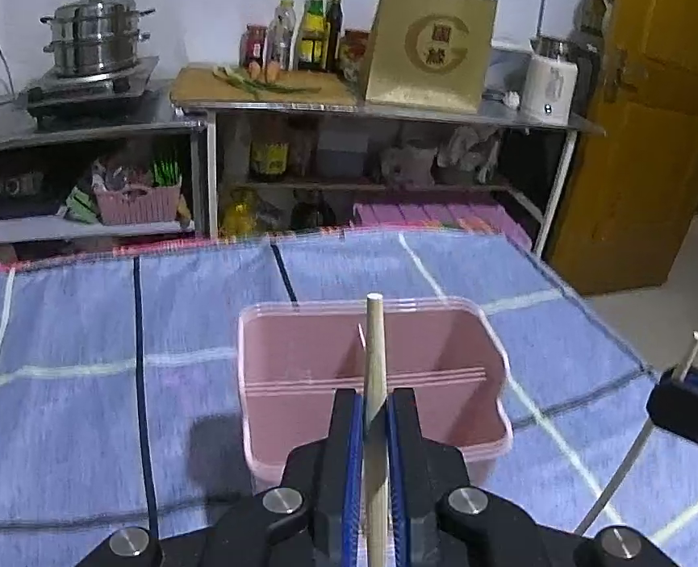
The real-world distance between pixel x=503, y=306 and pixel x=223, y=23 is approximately 1257 millimeters.
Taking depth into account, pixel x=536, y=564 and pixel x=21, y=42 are 1720 millimeters apart.
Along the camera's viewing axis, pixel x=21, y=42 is 1162 millimeters out.
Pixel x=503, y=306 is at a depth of 546 millimeters.
